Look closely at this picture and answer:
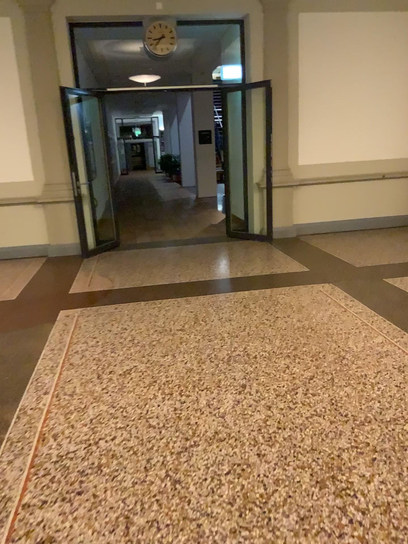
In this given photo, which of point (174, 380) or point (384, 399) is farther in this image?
point (174, 380)

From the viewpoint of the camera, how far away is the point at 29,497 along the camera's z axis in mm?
1976

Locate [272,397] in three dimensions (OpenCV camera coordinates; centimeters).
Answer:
(40, 77, 263)

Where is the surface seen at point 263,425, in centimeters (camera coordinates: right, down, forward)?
(32, 84, 238)

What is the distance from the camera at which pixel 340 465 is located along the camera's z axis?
206 cm

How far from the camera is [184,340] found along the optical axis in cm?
350

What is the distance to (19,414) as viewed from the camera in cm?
260

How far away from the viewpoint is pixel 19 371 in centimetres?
310

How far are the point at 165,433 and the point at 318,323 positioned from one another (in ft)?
5.80

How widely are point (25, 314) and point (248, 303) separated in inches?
81.3

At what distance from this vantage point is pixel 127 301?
440cm

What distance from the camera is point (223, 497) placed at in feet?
6.26

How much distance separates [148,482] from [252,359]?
1.29 metres

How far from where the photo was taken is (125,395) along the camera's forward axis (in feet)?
8.99

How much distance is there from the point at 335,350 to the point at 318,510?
148 cm

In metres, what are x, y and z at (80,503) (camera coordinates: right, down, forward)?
(-0.52, 1.01, 1.92)

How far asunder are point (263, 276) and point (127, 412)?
270 centimetres

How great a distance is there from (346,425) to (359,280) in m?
2.50

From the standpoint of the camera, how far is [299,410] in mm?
2492
